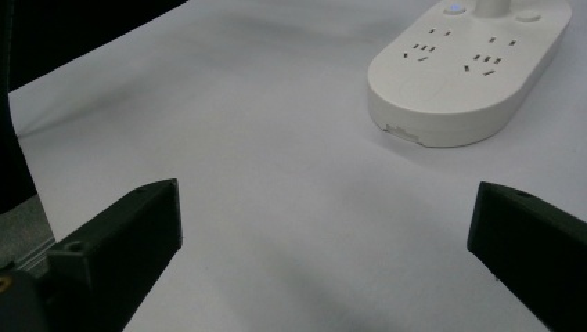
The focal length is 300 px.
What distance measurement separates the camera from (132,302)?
0.229ft

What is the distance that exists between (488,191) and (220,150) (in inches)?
8.08

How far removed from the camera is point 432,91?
0.191 m

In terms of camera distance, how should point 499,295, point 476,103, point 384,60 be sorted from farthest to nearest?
point 384,60 > point 476,103 > point 499,295

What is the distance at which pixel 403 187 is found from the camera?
188mm

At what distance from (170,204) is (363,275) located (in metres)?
0.114

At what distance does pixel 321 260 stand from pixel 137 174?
7.12 inches

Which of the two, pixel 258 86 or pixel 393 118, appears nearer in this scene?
pixel 393 118

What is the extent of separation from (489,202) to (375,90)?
0.450 ft

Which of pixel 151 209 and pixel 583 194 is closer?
pixel 151 209

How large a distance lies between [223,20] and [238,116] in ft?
0.767

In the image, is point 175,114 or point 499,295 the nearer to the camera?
point 499,295

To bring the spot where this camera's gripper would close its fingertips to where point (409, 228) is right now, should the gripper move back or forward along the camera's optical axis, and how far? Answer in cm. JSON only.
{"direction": "forward", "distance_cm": 5.7}

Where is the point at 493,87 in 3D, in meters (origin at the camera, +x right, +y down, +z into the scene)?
(0.122, -0.048, 0.181)

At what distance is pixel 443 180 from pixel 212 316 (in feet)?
0.515

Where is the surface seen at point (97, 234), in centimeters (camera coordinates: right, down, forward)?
(-4.2, 1.4, 6.4)

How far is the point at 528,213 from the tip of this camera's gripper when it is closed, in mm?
63

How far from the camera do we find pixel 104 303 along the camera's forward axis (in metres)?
0.061

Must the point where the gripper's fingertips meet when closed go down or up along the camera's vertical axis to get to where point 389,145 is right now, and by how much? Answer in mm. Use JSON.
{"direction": "up", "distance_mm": 23}

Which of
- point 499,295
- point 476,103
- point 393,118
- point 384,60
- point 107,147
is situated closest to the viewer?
point 499,295

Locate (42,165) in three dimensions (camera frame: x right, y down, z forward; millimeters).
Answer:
(-257, -2, 307)

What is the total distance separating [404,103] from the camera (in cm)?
19.1

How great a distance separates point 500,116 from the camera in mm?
182

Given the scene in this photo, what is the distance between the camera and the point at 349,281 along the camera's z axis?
160mm

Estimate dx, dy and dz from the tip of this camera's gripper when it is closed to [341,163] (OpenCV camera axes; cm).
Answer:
(2.5, -1.0, 9.9)

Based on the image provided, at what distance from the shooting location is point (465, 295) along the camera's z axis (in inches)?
5.60

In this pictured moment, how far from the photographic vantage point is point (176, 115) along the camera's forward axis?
0.993 ft
